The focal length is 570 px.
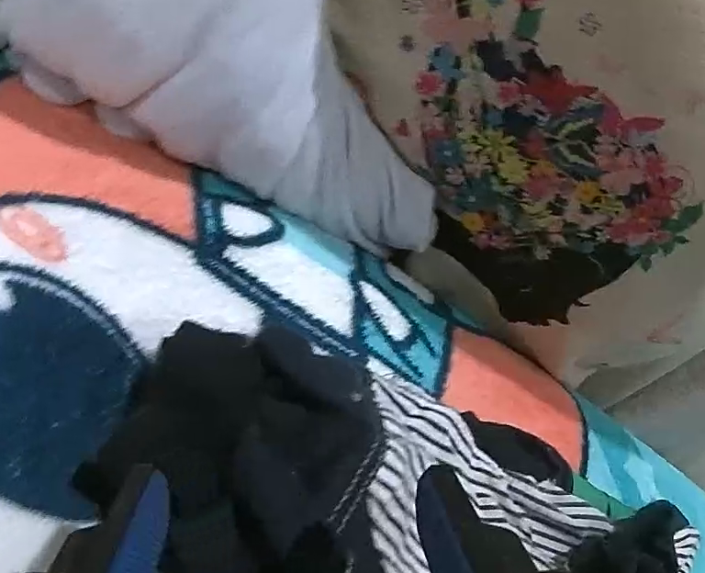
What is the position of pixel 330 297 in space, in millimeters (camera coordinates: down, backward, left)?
(5, -289, 11)

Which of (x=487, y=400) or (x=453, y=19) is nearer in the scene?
(x=453, y=19)

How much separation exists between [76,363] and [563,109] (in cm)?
22.9

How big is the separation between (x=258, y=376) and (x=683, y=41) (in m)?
0.22

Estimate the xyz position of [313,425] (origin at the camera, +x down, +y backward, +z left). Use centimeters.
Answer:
(4.3, -17.2, 1.2)

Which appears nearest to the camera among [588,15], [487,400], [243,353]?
[243,353]

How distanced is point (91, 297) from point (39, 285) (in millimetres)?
22

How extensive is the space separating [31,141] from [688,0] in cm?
30.9

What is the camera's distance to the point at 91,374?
179 mm

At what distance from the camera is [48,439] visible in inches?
6.00

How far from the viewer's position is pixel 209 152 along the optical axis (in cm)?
27.5

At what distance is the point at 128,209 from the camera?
24.7cm

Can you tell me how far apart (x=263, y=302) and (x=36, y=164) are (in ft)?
0.42

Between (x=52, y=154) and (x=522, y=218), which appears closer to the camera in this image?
(x=52, y=154)

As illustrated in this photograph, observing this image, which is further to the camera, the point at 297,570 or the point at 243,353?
the point at 243,353

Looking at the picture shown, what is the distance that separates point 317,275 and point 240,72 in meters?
0.11

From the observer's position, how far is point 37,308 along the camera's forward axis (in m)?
0.18

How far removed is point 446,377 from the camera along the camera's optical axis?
30.4 cm

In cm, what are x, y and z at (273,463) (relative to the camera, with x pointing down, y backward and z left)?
(5.1, -15.7, 2.3)

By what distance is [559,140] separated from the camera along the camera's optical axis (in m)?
0.25

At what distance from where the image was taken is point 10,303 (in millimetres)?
175

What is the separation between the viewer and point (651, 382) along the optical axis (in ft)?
1.37

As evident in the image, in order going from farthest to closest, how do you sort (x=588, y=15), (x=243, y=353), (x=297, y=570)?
(x=588, y=15)
(x=243, y=353)
(x=297, y=570)
